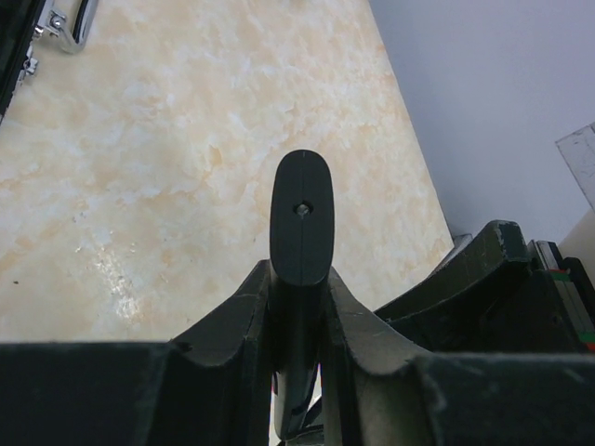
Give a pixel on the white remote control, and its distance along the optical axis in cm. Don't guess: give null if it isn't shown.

null

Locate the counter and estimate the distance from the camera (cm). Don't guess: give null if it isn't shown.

(127, 167), 32.9 cm

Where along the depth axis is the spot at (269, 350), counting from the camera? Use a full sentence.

The distance between the lens and the spot at (269, 350) is 11.6 cm.

